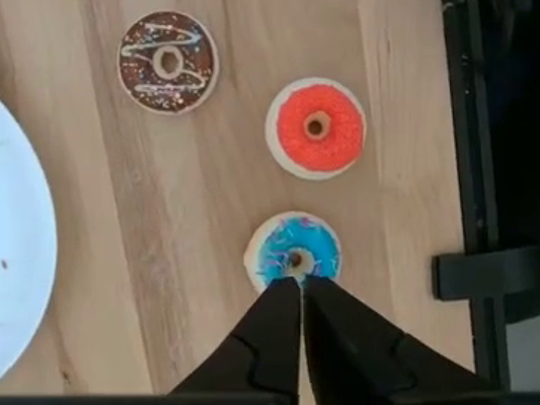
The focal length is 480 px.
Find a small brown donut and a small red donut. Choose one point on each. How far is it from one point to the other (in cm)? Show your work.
Small brown donut: at (166, 46), depth ~ 22.7 cm
Small red donut: at (314, 116), depth ~ 23.2 cm
Difference across the image ~ 7.8 cm
Depth difference = 23.2 - 22.7 = 0.5 cm
Total distance = sqrt(difference across the image**2 + depth difference**2) = sqrt(7.8**2 + 0.5**2) = 7.8 cm
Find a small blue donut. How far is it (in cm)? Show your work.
Pixel: (295, 249)
Edges: (245, 256), (338, 241)
Apparent span = sqrt((338 - 245)**2 + (256 - 241)**2) = 94 px
True span ~ 4.8 cm
Depth = focal length * true span / apparent span = 480 * 4.8 / 94 = 24.5 cm
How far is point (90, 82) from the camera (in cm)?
24.2
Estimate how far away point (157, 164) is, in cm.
25.0
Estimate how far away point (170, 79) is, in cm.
22.8
